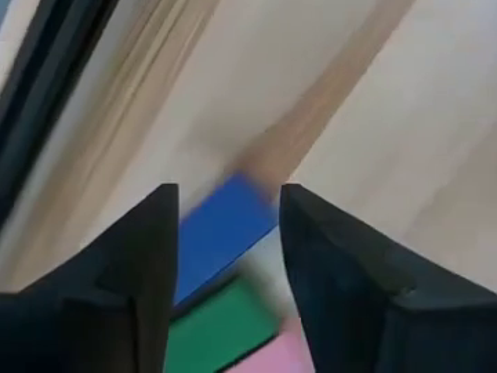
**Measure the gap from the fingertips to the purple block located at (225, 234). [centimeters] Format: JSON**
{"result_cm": 6.9}

